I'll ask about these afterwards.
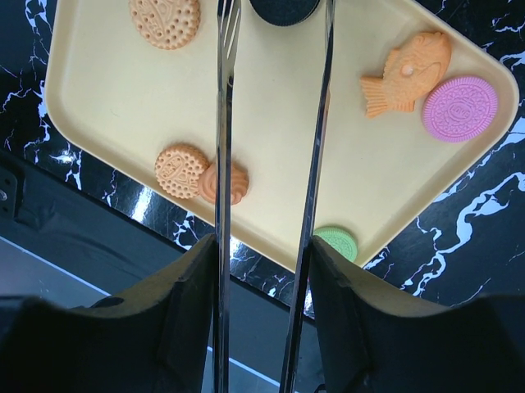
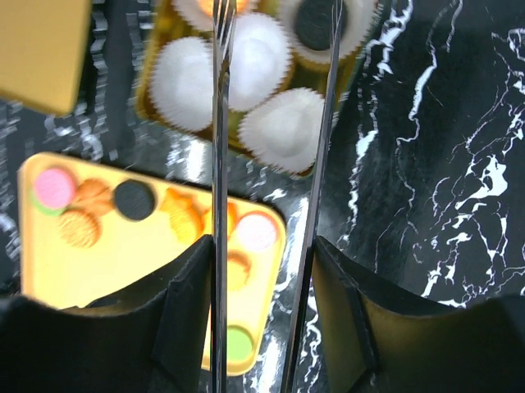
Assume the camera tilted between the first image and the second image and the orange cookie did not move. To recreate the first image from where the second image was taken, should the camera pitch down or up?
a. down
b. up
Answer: a
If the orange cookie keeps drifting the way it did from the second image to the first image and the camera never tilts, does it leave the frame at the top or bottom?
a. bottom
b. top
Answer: b
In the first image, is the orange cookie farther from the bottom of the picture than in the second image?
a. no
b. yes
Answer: b
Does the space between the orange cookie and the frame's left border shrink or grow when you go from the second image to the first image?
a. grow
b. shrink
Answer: a
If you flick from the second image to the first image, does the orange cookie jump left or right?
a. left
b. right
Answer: b
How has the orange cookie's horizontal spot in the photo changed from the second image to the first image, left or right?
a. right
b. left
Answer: a
